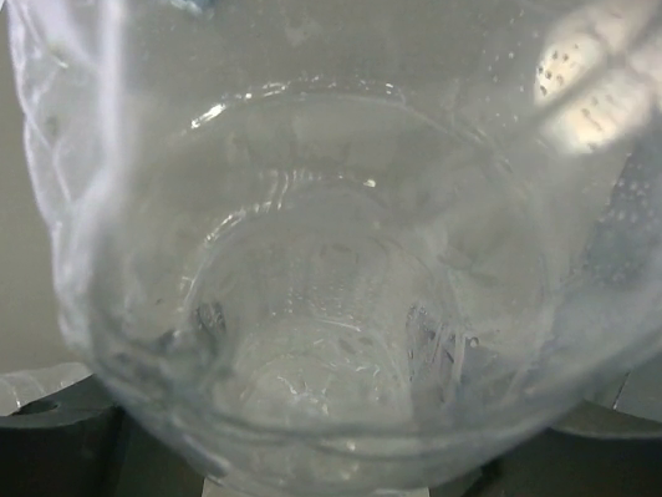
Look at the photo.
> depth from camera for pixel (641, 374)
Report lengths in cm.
39.7
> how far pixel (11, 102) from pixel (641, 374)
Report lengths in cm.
70.3
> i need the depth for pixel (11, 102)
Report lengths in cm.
55.7
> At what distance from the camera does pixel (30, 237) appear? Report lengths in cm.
52.7
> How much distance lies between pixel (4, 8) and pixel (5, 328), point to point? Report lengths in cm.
38.8
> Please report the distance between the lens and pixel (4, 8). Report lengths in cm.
57.6
